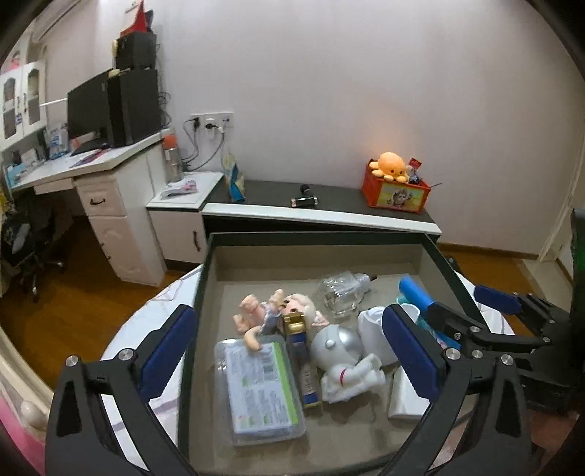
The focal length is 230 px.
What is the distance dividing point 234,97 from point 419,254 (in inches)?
43.50

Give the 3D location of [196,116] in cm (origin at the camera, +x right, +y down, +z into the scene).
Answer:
(-48.7, -66.6, 100.4)

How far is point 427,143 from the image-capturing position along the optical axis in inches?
40.36

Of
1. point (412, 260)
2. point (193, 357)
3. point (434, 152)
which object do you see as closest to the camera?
point (193, 357)

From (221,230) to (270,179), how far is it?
0.43m

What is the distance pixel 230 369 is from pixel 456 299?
24.4 centimetres

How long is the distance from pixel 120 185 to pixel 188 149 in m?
0.51

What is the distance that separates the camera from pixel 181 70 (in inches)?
32.96

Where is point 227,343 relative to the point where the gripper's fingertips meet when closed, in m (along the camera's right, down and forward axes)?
(-0.048, 0.048, 0.035)

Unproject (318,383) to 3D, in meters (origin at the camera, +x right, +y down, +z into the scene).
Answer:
(0.025, 0.114, 0.154)

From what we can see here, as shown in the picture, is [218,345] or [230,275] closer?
[218,345]

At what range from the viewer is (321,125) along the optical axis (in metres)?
1.04

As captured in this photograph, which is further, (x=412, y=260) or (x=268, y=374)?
(x=412, y=260)

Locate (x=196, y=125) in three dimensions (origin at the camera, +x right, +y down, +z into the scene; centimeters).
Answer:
(-48.9, -62.4, 103.2)

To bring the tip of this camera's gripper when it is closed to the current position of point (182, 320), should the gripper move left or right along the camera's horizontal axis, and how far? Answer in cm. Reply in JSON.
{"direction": "left", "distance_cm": 4.8}

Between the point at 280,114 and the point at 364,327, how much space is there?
1.10 m

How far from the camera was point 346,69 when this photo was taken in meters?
0.84

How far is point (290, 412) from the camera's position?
125 mm

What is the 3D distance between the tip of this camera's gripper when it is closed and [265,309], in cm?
5.4

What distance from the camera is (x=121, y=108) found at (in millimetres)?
665

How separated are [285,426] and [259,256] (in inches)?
7.19

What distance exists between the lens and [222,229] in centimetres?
99.6

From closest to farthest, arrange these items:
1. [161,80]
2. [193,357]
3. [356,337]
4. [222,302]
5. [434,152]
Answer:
[193,357]
[356,337]
[222,302]
[161,80]
[434,152]

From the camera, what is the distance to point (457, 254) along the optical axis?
4.716ft

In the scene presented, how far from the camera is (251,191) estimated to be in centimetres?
111.0

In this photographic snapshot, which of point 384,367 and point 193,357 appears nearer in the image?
point 193,357

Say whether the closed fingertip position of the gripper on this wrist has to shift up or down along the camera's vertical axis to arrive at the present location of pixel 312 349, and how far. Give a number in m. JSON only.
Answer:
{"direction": "down", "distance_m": 0.052}
